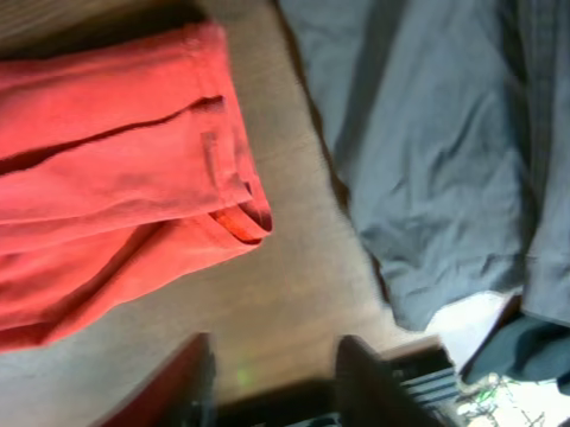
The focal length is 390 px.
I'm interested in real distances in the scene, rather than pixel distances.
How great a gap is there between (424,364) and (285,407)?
0.454ft

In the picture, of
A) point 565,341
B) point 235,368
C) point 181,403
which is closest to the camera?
point 181,403

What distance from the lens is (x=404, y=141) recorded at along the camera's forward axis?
8.32 inches

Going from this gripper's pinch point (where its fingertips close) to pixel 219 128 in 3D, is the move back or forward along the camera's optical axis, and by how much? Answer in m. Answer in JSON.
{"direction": "forward", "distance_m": 0.086}

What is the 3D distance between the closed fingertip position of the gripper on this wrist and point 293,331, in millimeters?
227

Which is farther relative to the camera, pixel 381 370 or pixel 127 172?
pixel 127 172

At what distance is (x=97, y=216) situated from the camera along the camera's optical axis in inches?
7.97

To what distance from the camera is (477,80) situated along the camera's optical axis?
0.653 feet

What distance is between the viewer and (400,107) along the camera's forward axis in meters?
0.191

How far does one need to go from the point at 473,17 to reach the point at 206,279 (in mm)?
215

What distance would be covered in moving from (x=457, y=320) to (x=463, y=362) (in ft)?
0.233

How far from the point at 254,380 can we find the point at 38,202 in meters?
0.240

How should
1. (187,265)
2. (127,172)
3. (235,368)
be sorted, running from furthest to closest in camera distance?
(235,368) > (187,265) > (127,172)

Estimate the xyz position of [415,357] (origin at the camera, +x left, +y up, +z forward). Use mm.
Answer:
(-121, -135, 363)

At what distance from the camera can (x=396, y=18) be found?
16.6 centimetres

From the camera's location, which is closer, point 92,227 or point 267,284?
point 92,227

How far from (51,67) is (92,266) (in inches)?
4.76

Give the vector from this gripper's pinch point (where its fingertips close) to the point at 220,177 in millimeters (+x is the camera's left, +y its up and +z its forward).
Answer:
(30, 53, 101)

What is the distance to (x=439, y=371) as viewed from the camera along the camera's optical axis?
1.167 feet

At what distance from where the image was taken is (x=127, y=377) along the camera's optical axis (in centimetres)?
31.7

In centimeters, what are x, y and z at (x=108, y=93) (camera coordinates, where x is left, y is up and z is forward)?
(7.7, 5.3, 16.6)

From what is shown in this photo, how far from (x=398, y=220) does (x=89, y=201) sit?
7.12 inches

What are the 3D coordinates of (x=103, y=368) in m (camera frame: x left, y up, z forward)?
(0.146, -0.125, 0.305)

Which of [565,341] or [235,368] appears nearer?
[235,368]

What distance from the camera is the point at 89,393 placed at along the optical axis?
0.321 meters

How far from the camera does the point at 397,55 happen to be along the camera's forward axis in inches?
6.77

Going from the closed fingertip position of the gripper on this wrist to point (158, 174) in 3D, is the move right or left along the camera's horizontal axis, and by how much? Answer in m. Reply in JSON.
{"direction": "left", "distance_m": 0.061}
